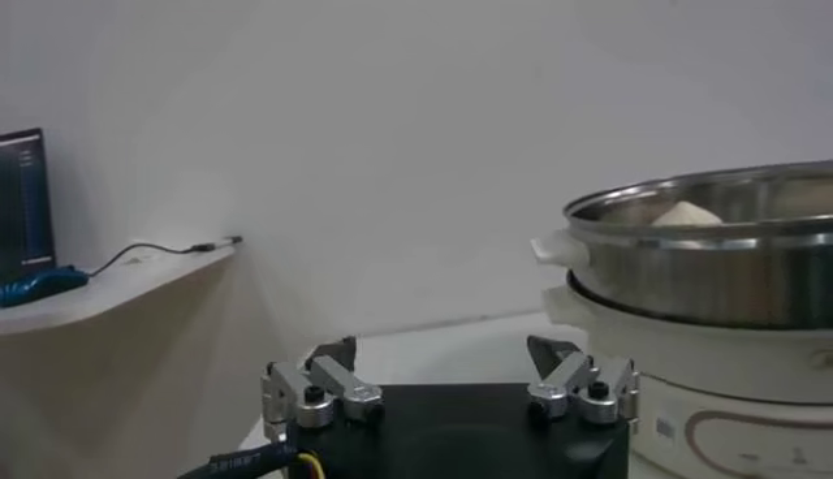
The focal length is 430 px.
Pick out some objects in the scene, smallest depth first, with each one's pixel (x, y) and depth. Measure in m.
- metal steamer pot: [769, 264]; 0.268 m
- white electric cooker: [715, 402]; 0.305 m
- blue device: [47, 283]; 0.535 m
- black monitor: [26, 232]; 0.742 m

